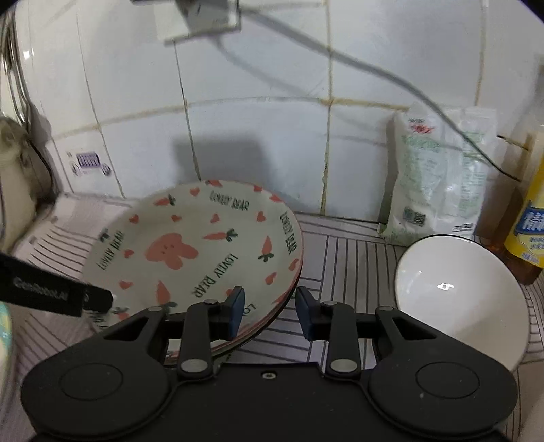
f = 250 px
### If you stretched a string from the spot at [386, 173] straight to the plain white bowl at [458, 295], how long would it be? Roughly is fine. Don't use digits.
Six inches

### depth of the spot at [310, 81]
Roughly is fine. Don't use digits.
Eight inches

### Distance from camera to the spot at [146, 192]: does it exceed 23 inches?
No

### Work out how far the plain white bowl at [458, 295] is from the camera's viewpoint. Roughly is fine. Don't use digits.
Six inches

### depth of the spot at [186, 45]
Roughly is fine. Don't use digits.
Seven inches

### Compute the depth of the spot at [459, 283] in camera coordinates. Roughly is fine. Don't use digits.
Six inches

